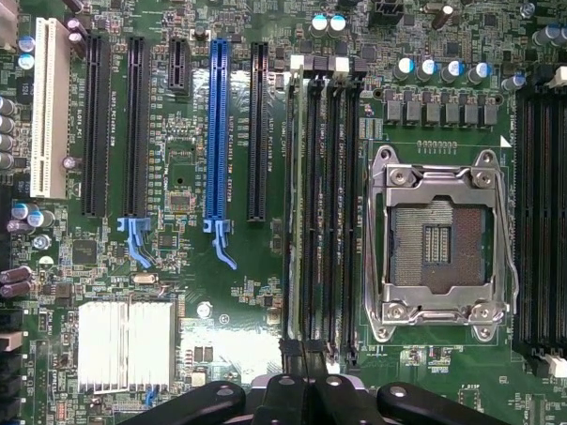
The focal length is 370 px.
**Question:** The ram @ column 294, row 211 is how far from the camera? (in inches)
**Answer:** 7.5 in

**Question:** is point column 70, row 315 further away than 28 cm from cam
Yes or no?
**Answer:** no

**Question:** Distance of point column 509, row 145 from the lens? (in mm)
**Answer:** 200 mm

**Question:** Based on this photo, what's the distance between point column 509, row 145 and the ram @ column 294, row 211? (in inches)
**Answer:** 4.9 in

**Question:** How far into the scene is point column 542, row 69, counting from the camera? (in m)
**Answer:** 0.185 m

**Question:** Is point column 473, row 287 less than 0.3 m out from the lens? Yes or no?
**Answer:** yes

